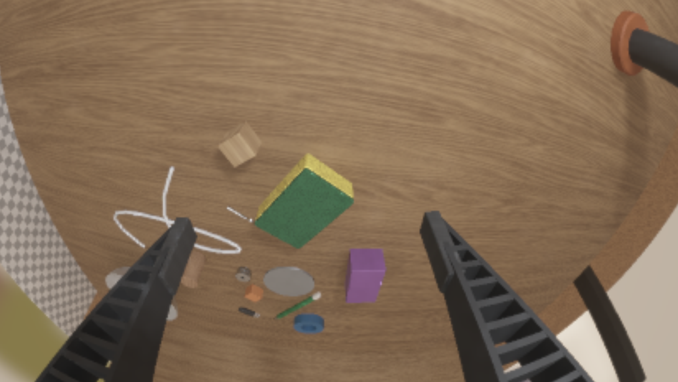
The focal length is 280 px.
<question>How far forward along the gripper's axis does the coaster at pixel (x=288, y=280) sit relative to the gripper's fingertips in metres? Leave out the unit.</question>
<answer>0.174</answer>
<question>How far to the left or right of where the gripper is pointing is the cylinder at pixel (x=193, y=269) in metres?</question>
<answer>left 0.190</answer>
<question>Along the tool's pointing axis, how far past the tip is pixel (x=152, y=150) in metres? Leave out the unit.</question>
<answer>0.183</answer>
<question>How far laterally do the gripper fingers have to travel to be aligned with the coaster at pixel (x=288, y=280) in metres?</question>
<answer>left 0.050</answer>
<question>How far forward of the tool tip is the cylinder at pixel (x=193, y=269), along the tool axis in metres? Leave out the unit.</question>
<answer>0.147</answer>
